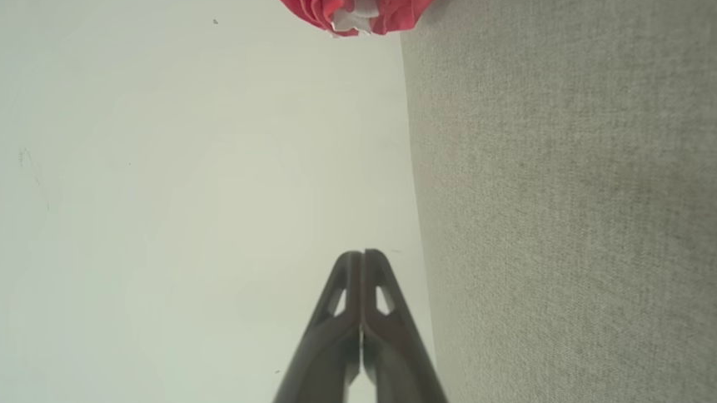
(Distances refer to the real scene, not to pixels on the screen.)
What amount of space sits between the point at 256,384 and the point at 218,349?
89 mm

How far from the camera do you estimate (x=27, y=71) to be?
0.529 meters

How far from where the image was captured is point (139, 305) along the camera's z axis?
1.982 feet

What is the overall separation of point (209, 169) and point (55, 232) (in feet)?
0.750

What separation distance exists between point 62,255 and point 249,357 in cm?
30.3

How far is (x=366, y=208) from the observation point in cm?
62.4

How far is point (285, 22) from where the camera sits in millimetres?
560

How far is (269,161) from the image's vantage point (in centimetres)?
59.0

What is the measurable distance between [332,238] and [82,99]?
0.370 meters

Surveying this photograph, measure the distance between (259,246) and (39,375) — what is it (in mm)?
397

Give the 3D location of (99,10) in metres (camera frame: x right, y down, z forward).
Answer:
(-0.314, -0.230, 0.528)

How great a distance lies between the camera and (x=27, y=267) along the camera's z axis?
573mm

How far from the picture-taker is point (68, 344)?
601 mm

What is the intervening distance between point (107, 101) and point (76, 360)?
1.278 ft

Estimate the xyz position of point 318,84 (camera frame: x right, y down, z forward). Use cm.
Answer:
(-5.5, -15.8, 58.1)

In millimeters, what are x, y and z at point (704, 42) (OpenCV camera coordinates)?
(83, -39, 97)

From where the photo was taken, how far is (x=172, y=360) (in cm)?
62.8

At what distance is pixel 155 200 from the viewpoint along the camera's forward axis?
580 millimetres
